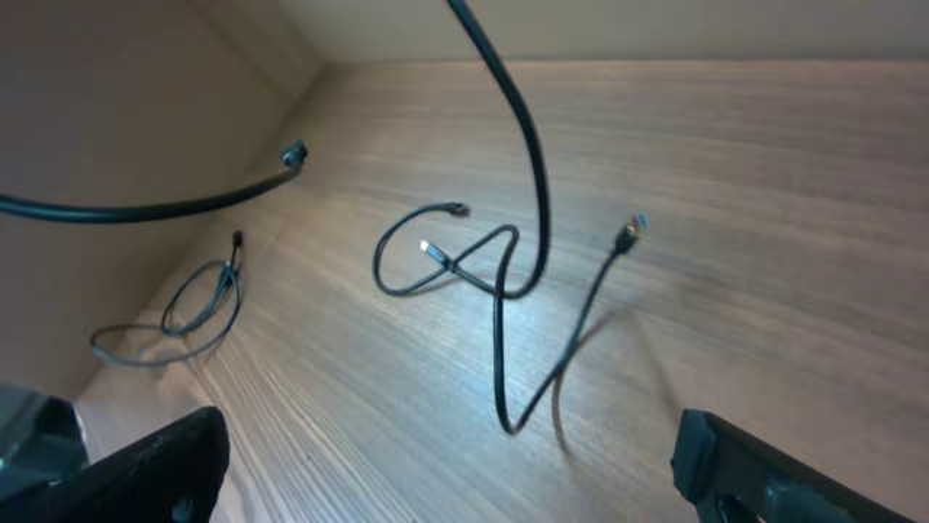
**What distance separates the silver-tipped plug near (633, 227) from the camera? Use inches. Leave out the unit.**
16.5

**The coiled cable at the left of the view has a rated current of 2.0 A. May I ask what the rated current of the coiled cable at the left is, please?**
2.0 A

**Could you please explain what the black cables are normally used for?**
They are normally used to connect electronic devices for power or data.

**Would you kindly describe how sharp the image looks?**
The image is somewhat soft and slightly blurry overall.

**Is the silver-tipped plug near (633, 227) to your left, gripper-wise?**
No

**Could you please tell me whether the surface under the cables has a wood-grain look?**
Yes, it does.

